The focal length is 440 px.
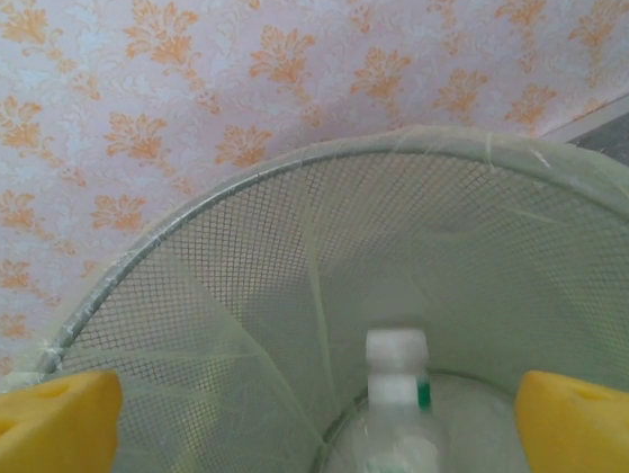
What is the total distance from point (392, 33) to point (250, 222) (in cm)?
24.4

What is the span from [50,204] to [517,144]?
0.406m

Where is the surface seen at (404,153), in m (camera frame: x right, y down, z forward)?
(0.037, -0.034, 0.179)

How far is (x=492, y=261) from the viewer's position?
20.3 centimetres

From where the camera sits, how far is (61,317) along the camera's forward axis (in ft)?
0.631

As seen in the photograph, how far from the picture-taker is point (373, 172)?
0.191m

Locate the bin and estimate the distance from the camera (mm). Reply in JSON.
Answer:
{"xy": [235, 299], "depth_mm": 243}

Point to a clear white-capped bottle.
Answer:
(395, 411)

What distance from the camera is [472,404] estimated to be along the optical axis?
369 mm

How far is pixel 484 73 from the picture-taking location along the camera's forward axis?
16.66 inches

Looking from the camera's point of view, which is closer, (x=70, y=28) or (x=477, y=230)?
(x=477, y=230)

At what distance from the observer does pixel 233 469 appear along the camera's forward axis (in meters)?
0.280

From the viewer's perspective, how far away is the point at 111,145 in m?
0.378

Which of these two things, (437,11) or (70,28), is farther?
(437,11)

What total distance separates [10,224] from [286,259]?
322mm

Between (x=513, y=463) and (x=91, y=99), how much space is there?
1.418 ft

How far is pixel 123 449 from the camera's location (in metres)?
0.209

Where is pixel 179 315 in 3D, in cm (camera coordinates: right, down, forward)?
(-6.9, 4.0, 22.5)

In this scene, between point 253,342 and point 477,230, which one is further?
point 253,342
